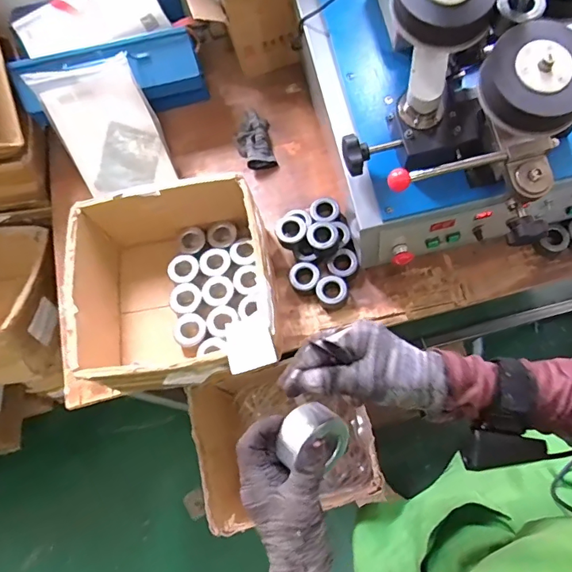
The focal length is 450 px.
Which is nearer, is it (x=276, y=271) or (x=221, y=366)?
(x=221, y=366)

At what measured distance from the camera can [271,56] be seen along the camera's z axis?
1.07 m

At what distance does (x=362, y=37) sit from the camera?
2.742 feet

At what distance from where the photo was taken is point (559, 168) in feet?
2.53

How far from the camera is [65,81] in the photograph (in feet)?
3.09

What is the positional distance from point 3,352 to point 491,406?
95.4 cm

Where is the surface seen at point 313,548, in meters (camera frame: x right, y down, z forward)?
(0.024, 0.220, 0.368)

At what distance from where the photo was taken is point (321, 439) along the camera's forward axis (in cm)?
37.9

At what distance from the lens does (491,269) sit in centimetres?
87.8

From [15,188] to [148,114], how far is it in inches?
12.58

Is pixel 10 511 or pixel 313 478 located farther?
pixel 10 511

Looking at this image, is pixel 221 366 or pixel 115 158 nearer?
pixel 221 366

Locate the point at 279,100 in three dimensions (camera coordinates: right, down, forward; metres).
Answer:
(-0.009, -0.437, 1.105)

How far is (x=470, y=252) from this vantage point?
892 millimetres

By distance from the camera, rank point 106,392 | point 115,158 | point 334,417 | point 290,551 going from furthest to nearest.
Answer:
point 115,158 → point 106,392 → point 334,417 → point 290,551

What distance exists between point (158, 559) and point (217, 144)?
1.22m

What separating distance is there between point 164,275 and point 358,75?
0.54m

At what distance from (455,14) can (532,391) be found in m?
0.50

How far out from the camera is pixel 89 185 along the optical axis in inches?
40.36

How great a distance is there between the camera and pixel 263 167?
3.412ft

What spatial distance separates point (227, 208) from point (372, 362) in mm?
580

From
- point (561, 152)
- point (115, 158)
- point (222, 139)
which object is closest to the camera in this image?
point (561, 152)

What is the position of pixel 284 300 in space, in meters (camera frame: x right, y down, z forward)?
(0.002, 0.031, 0.914)
